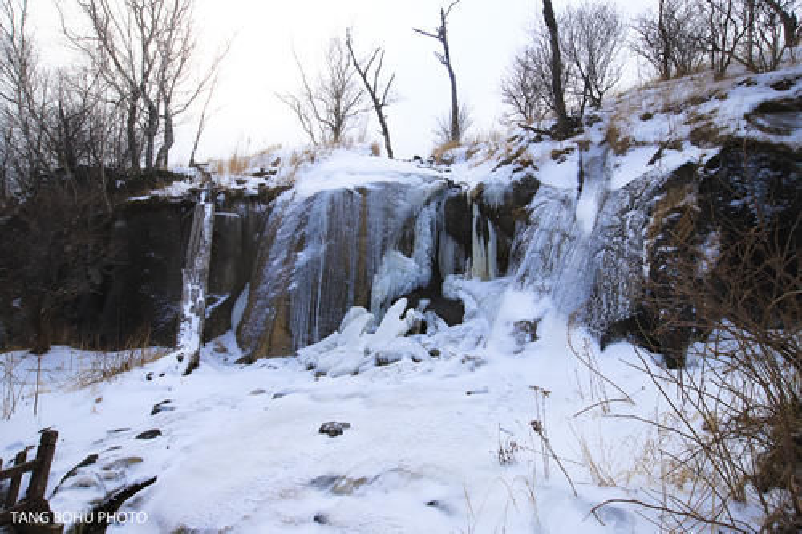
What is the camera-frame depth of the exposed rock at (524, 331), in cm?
446.5
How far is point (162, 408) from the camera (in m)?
3.564
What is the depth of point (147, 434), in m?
2.893
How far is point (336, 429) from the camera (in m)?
2.818
